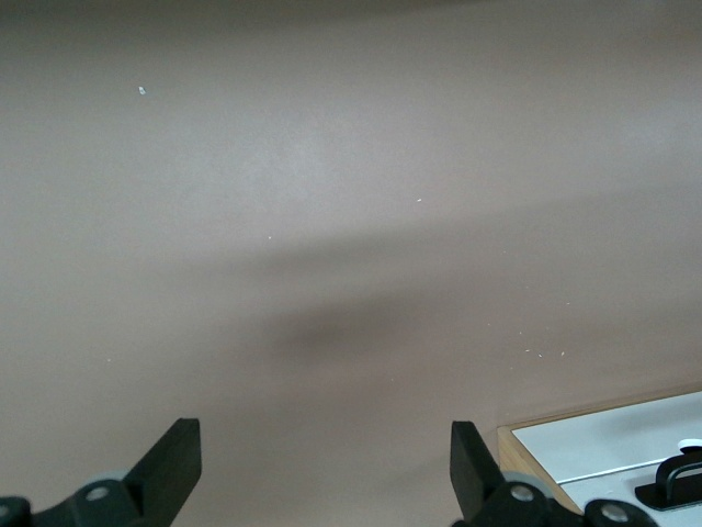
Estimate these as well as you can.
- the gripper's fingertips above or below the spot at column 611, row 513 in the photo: Above
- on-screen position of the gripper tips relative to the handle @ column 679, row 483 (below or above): Above
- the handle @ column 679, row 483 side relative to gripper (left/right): Right
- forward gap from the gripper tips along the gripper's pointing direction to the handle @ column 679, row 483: 0.221 m
